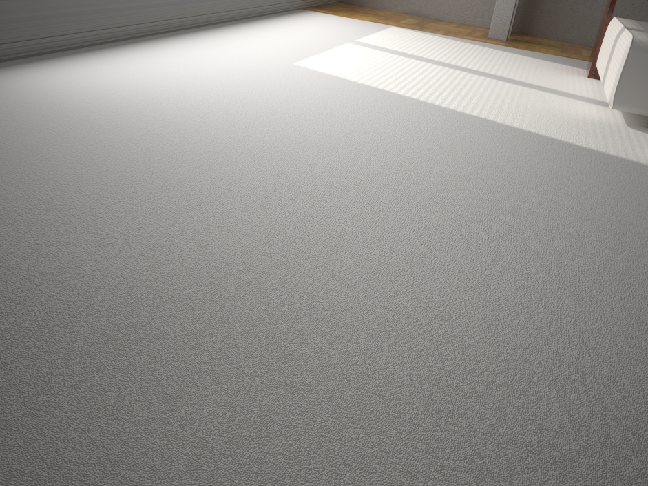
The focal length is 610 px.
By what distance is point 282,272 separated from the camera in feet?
5.44

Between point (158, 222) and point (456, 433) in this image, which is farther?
point (158, 222)

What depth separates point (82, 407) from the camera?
115cm

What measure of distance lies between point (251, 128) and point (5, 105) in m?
1.04

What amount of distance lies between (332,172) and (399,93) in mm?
1528

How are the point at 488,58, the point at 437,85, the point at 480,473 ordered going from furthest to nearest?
the point at 488,58 → the point at 437,85 → the point at 480,473

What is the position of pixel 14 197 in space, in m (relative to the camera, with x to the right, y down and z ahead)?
(-0.93, -0.14, 1.84)

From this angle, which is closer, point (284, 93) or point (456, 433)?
point (456, 433)

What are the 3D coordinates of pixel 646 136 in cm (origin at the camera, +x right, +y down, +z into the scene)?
(188, -62, 350)

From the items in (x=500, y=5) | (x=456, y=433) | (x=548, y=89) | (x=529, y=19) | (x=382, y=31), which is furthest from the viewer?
(x=529, y=19)

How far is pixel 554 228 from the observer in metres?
2.16

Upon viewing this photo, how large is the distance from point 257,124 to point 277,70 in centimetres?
116

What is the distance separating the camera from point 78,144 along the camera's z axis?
2272 mm

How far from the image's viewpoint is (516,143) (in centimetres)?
304

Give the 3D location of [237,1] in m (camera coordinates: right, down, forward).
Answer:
(-0.77, -2.16, 5.28)

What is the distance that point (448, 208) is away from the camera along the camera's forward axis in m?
2.19

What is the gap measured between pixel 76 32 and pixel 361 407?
3.23 meters

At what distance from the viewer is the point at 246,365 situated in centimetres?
131

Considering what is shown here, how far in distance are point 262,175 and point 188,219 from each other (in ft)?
1.50

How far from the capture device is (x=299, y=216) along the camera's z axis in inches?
77.8

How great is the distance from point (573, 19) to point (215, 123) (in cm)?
589

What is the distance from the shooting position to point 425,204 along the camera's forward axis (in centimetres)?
219
